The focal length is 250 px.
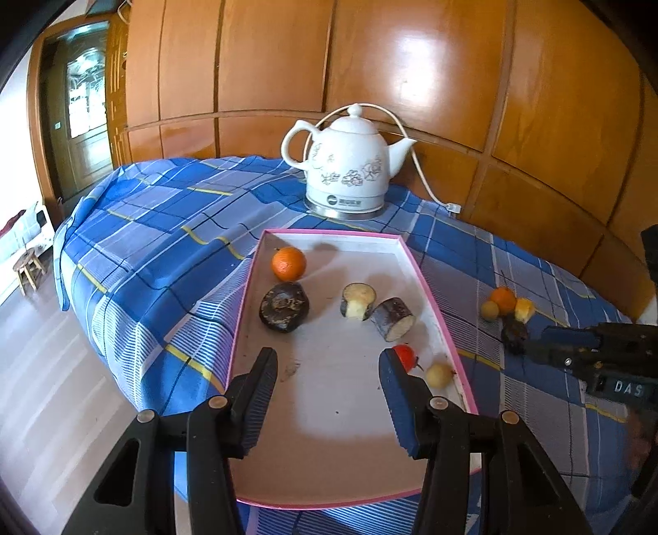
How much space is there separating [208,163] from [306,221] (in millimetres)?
470

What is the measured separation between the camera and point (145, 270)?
0.271 meters

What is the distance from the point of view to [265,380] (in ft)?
0.315

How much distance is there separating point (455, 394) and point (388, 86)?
1.865ft

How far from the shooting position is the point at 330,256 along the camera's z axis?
333 millimetres

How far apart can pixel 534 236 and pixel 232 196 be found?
0.665m

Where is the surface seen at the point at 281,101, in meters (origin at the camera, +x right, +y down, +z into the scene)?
(-0.120, -0.483, 0.522)

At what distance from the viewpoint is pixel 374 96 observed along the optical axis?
0.434m

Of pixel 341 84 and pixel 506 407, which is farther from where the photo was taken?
pixel 341 84

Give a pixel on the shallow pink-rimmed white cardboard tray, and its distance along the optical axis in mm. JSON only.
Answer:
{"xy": [424, 290], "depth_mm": 262}

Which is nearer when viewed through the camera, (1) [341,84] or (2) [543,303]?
(2) [543,303]

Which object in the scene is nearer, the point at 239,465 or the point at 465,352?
the point at 239,465

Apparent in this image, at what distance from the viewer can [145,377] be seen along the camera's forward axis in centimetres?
17.7

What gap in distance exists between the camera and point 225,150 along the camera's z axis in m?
0.688

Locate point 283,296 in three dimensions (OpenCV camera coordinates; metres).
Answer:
(-0.040, 0.008, 0.231)

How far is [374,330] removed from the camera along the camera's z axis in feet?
0.807

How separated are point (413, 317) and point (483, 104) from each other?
1.570 feet

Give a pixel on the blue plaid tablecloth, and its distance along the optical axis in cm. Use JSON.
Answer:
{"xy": [164, 230], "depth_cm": 36.8}

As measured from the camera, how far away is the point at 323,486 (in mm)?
136
